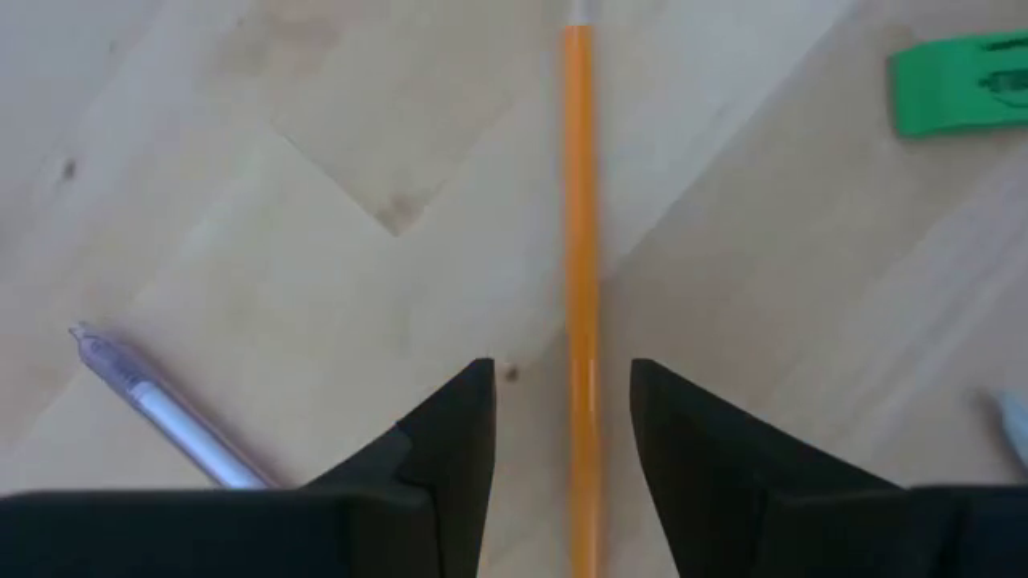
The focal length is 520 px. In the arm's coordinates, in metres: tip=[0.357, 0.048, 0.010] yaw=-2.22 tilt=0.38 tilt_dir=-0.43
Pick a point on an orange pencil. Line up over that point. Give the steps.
Orange pencil: at (579, 241)
Going straight down, the gripper lands at: (566, 374)
Error right in the picture ≈ 0.004 m
Error up in the picture ≈ 0.032 m
Picture right, in the arm's axes = (cos(yaw), sin(yaw)) = (cos(-2.22), sin(-2.22)) = (-0.605, -0.797)
Picture up, in the arm's axes = (-sin(yaw), cos(yaw)) = (0.797, -0.605)
Move = error right × picture right + error up × picture up = 0.004 × (-0.605, -0.797) + 0.032 × (0.797, -0.605) = (0.023, -0.023) m
New position = tip + move = (0.357, 0.048) + (0.023, -0.023) = (0.380, 0.025) m
Distance to move = √(0.023² + (-0.023)²) = 0.033 m
Lined up to begin with (within 0.02 m)? 0.033 ≥ 0.02, so no
